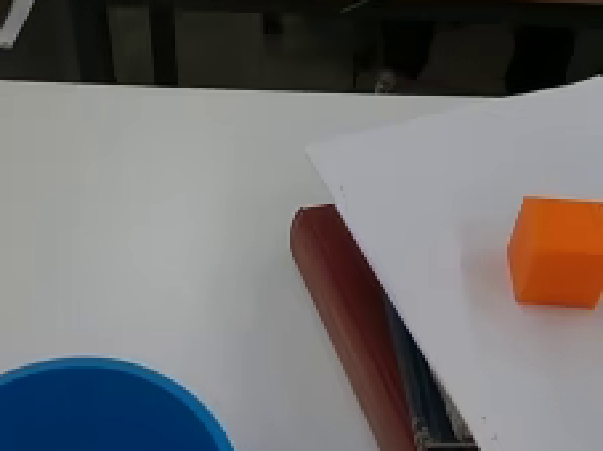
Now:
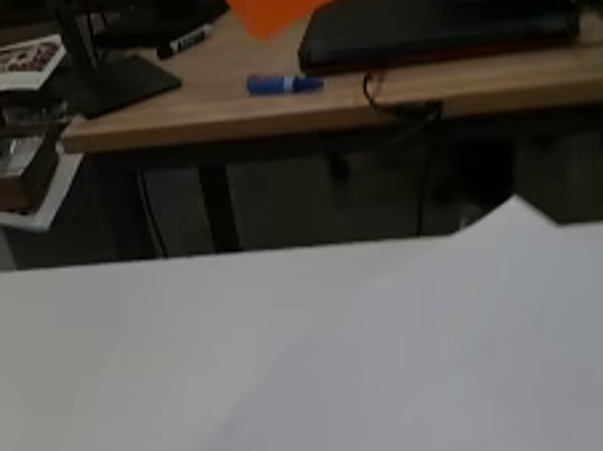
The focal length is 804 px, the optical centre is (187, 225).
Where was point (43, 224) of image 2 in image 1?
[7, 41]
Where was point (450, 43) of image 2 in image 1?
out of view
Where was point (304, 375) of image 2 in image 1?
[285, 183]
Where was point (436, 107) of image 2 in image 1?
out of view
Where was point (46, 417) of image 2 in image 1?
[94, 194]
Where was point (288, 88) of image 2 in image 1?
out of view
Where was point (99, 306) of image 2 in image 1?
[125, 118]
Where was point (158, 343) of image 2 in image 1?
[175, 151]
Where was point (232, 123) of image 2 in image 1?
out of view
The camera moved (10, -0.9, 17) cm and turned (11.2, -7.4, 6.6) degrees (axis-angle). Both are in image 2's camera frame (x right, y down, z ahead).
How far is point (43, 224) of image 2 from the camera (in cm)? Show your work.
Same point in image 1: (7, 41)
Lens distortion: small
With the camera's turn undone = (7, 41) rotated by (-11.2, 7.4, -6.6) degrees = (106, 218)
Disparity in x = 106 - 43 = 63 px
Pixels from centre = 106 - 187 = -81 px
Depth = (focal length · move right - pixels from centre · move ahead) / disparity = (804 · 10 - (-81) · 17) / 63 = (8040 - (-1377)) / 63 = 9417 / 63 = 149.5 cm
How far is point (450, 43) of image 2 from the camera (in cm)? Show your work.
Same point in image 1: out of view, so can't triangulate
Depth by eye ≈ 110.4 cm
